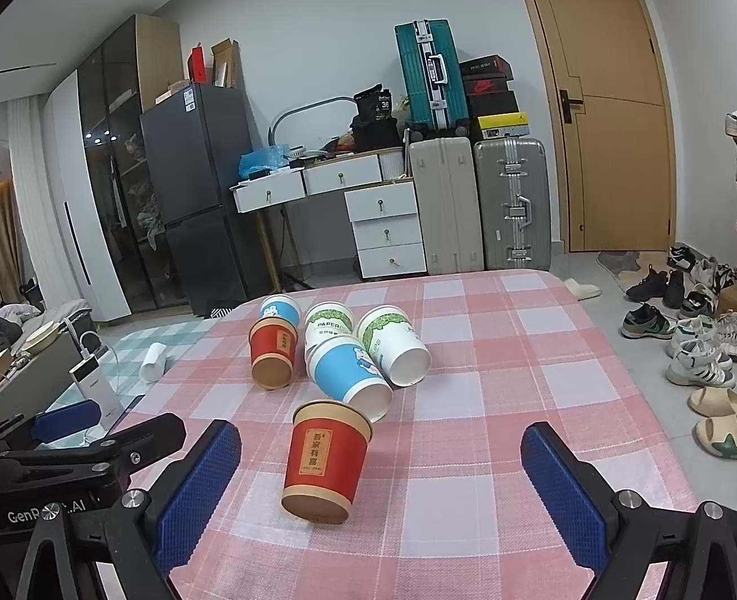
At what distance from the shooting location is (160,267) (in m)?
2.207

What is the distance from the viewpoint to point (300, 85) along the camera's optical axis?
189.8 centimetres

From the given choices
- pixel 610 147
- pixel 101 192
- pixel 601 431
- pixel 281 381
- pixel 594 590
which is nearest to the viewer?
pixel 594 590

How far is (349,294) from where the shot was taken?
691 mm

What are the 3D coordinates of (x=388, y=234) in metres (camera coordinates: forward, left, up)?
(1.731, -0.098, 0.330)

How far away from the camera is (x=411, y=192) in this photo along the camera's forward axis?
1.616 meters

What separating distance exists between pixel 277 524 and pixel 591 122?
2446 millimetres

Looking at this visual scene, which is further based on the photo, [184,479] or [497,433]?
[497,433]

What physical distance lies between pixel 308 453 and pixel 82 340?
161.4cm

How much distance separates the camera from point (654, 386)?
0.793 meters

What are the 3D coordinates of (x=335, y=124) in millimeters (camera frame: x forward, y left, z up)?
(1942, 210, 1090)

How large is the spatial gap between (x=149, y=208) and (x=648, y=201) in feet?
11.323

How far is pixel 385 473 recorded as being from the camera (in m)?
0.271

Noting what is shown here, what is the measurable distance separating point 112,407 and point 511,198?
1.689 metres

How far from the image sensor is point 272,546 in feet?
0.704

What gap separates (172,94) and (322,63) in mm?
958

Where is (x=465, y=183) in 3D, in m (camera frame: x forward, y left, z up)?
(1.532, -0.452, 0.557)

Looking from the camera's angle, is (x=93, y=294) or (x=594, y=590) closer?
(x=594, y=590)

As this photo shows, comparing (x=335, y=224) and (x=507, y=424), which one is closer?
(x=507, y=424)

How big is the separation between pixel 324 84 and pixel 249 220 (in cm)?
99.6

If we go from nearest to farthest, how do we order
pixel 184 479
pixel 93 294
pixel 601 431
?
1. pixel 184 479
2. pixel 601 431
3. pixel 93 294

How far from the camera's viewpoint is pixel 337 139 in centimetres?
178.0

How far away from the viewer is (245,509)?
0.830ft
